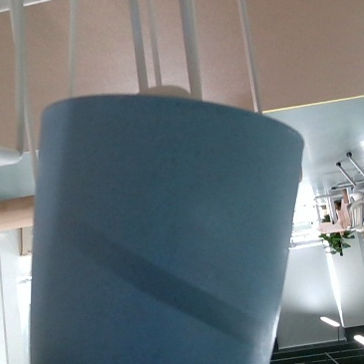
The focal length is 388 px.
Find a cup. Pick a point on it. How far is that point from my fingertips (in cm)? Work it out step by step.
Where the fingertips would meet: at (157, 351), depth ≈ 16.4 cm
Cup: at (158, 271), depth ≈ 7.8 cm
Ahead = object depth − fingertip depth = 7.8 − 16.4 = -8.6 cm
Right of the fingertips ≈ 0.6 cm
Down from the fingertips ≈ -4.9 cm
Straight-line distance = √(ahead² + right² + down²) = √((-8.6)² + 0.6² + (-4.9)²) = 9.9 cm
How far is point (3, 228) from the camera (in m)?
0.177
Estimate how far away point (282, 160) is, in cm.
8.7
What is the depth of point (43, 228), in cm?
8.8
